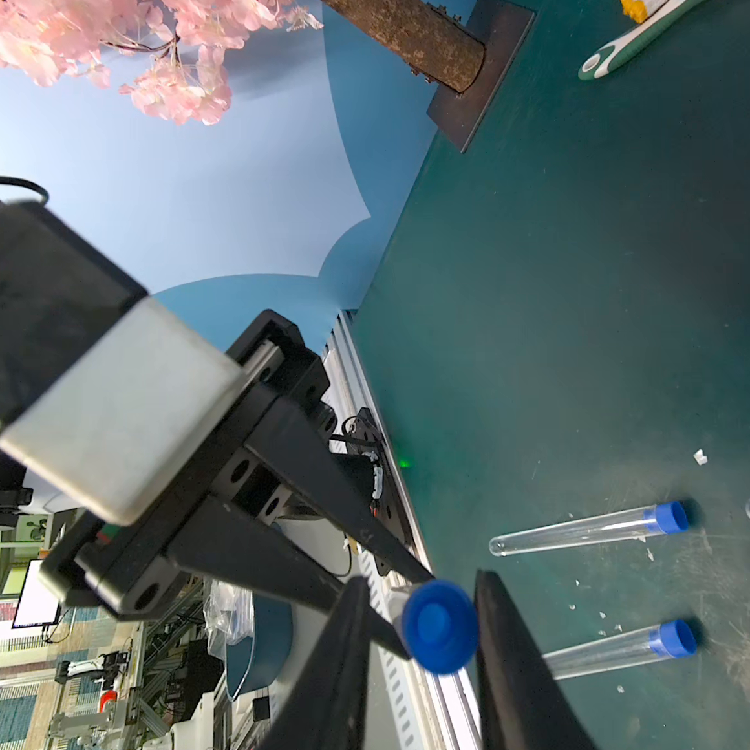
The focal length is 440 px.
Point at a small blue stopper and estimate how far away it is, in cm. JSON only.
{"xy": [440, 615], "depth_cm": 8.6}
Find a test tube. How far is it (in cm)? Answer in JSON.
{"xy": [652, 520], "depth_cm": 26.1}
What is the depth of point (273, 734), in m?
0.064
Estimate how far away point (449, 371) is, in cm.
46.5
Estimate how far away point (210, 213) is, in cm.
58.9
